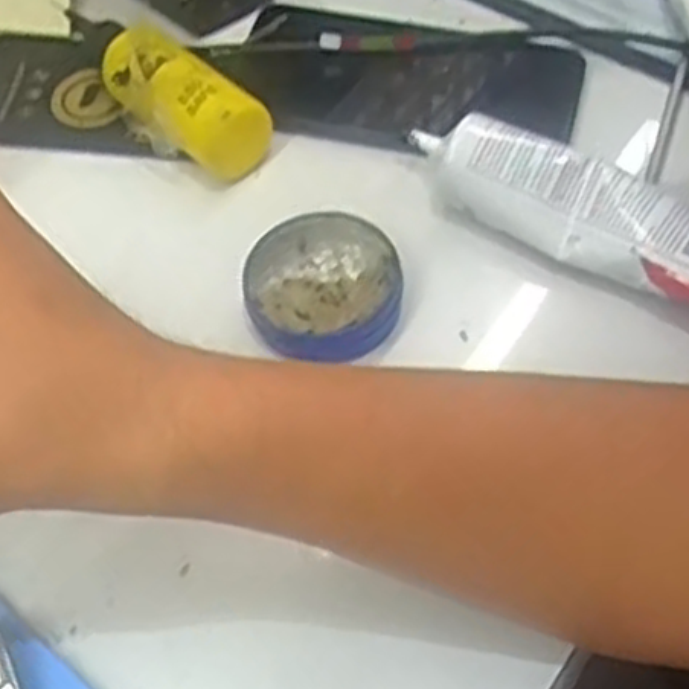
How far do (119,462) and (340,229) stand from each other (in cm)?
21.2

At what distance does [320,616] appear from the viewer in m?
0.360

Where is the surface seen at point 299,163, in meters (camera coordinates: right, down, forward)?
(-0.020, -0.082, 0.487)

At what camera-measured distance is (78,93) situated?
20.35 inches

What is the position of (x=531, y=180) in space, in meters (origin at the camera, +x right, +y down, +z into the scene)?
(0.077, -0.067, 0.428)

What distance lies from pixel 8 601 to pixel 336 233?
0.646 feet

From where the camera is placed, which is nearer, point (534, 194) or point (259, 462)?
point (259, 462)

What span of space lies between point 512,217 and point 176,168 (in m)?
0.156

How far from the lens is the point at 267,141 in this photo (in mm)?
470

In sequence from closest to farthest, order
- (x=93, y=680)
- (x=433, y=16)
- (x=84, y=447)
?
1. (x=84, y=447)
2. (x=93, y=680)
3. (x=433, y=16)

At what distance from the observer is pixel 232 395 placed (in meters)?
0.273

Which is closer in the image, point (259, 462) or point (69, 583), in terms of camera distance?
point (259, 462)

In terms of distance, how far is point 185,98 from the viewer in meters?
0.459

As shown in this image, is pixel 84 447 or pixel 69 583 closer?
pixel 84 447

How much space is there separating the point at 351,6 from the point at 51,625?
33.7cm

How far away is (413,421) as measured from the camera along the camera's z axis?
29.0 cm

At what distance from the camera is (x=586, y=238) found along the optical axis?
42.2cm

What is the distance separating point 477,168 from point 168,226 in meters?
0.140

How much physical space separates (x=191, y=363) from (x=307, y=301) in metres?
0.153

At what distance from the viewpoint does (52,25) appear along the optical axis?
53.1 cm

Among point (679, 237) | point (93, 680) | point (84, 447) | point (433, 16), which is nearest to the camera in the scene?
point (84, 447)

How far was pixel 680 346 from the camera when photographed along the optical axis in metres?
0.412

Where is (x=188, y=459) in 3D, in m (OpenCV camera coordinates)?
(-0.040, 0.030, 0.269)
